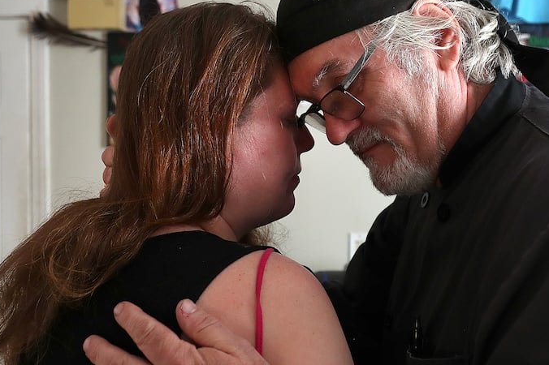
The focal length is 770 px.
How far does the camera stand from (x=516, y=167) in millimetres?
1032

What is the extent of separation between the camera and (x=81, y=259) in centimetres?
97

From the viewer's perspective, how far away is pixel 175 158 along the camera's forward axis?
103cm

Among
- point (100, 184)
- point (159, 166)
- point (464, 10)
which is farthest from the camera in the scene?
point (100, 184)

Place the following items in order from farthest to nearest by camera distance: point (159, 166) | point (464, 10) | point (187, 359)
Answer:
point (464, 10) → point (159, 166) → point (187, 359)

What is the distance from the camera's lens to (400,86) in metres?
1.21

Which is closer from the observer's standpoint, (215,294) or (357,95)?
(215,294)

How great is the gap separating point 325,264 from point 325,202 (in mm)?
275

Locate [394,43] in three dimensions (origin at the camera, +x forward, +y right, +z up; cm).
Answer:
(119, 19, 22)

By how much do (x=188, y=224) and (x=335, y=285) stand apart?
70cm

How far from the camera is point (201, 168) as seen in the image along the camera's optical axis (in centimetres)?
104

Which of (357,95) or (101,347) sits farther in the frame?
(357,95)

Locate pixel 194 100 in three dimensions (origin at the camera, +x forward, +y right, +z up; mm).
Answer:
(1032, -104, 109)

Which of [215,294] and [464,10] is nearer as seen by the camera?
[215,294]

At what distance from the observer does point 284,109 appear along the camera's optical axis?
118 cm

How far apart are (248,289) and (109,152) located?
1.68ft

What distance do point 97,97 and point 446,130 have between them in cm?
254

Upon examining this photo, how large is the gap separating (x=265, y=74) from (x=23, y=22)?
8.90 ft

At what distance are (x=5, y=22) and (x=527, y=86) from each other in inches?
114

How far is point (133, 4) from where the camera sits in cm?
344

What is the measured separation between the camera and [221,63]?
3.49 feet

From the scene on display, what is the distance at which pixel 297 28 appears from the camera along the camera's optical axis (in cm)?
121

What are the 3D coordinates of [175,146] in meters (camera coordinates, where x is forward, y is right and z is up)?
(1.03, -0.13, 0.05)
